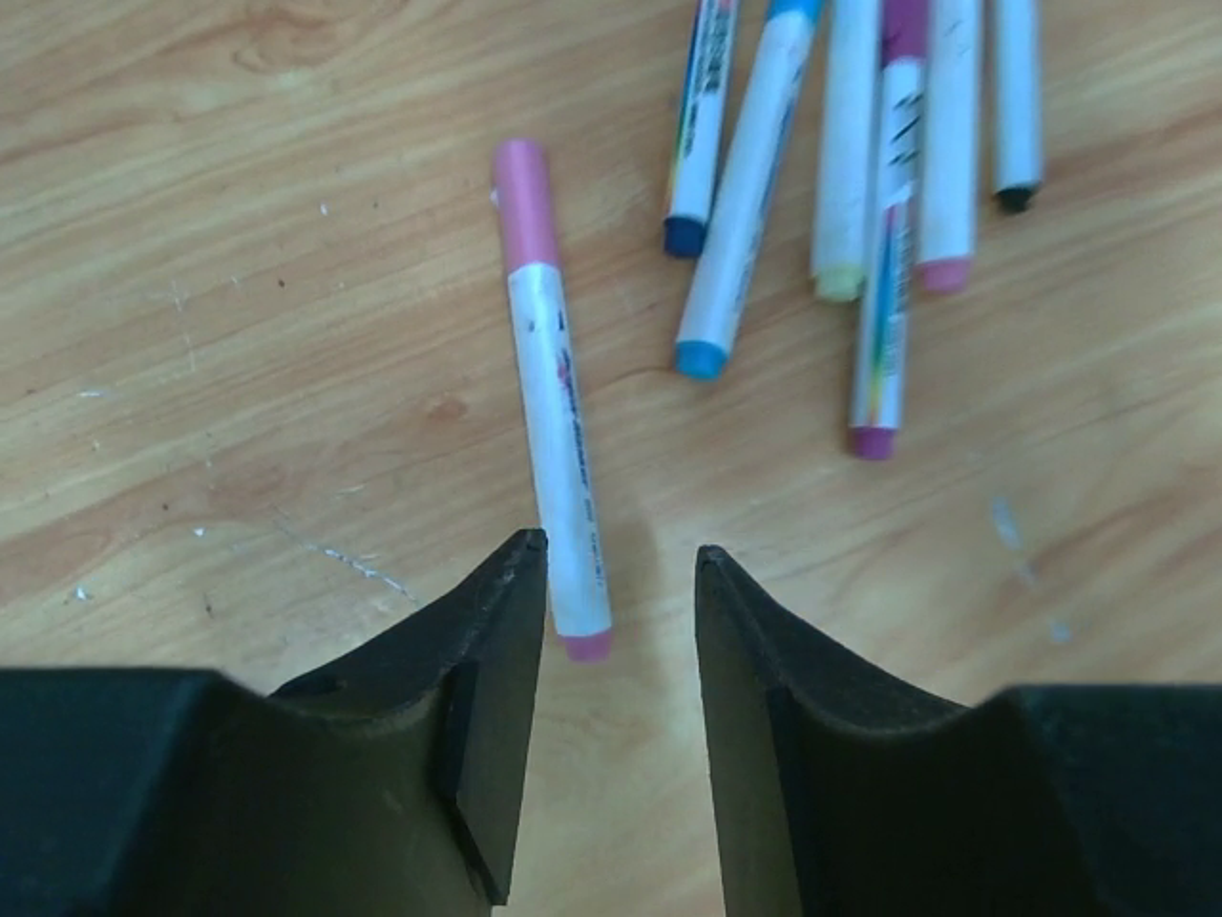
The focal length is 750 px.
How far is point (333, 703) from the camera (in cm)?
6.7
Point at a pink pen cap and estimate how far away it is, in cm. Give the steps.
Pixel: (520, 191)
Opposite edges: (514, 138), (532, 263)
Apparent span = sqrt((532 - 514)**2 + (263 - 138)**2) = 126 px
Physical span ~ 3.0 cm
Depth = focal length * physical span / apparent span = 750 * 3.0 / 126 = 17.9 cm
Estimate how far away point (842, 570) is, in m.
0.188
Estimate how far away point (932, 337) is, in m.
0.193
